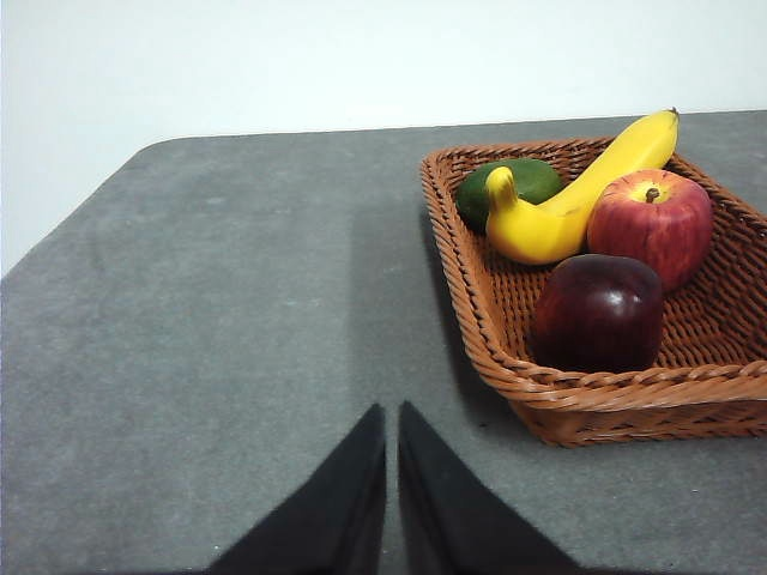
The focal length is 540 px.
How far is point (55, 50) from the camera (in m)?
0.634
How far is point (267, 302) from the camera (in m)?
0.373
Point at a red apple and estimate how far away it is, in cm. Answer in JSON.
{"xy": [652, 223], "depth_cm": 30.9}
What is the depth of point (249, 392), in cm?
30.0
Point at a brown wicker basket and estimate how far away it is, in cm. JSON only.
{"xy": [562, 401], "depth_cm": 20.8}
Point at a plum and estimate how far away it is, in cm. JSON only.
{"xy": [598, 313], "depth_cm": 25.5}
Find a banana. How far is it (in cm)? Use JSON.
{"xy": [573, 198], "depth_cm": 37.0}
